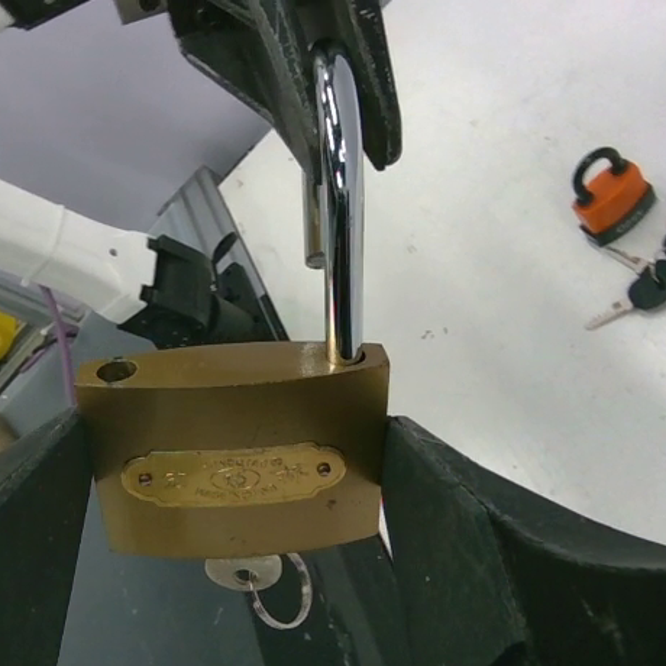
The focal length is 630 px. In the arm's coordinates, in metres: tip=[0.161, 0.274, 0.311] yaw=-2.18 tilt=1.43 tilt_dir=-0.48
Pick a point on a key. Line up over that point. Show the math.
Key: pixel (652, 290)
Going straight down, the gripper lands at: (236, 423)
Gap right in the image ≈ 0.065 m
Gap up in the image ≈ 0.157 m
Image right, in the arm's axes = (cos(yaw), sin(yaw)) = (cos(-2.18), sin(-2.18)) = (-0.572, -0.820)
Image up, in the arm's axes = (-sin(yaw), cos(yaw)) = (0.820, -0.572)
Move = gap right × image right + gap up × image up = 0.065 × (-0.572, -0.820) + 0.157 × (0.820, -0.572) = (0.092, -0.143) m
Target = tip + move = (0.161, 0.274) + (0.092, -0.143) = (0.253, 0.131) m
Length of the move = √(0.092² + (-0.143)²) = 0.170 m
Lined up before moving (within 0.02 m)? 0.170 ≥ 0.02, so no
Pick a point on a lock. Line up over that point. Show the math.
Lock: pixel (613, 201)
Going straight down, the gripper lands at: (236, 423)
Gap right in the image ≈ 0.063 m
Gap up in the image ≈ 0.211 m
Image right, in the arm's axes = (cos(yaw), sin(yaw)) = (cos(-2.18), sin(-2.18)) = (-0.572, -0.820)
Image up, in the arm's axes = (-sin(yaw), cos(yaw)) = (0.820, -0.572)
Move = gap right × image right + gap up × image up = 0.063 × (-0.572, -0.820) + 0.211 × (0.820, -0.572) = (0.137, -0.172) m
Target = tip + move = (0.161, 0.274) + (0.137, -0.172) = (0.298, 0.102) m
Length of the move = √(0.137² + (-0.172)²) = 0.220 m
Lined up before moving (within 0.02 m)? 0.220 ≥ 0.02, so no
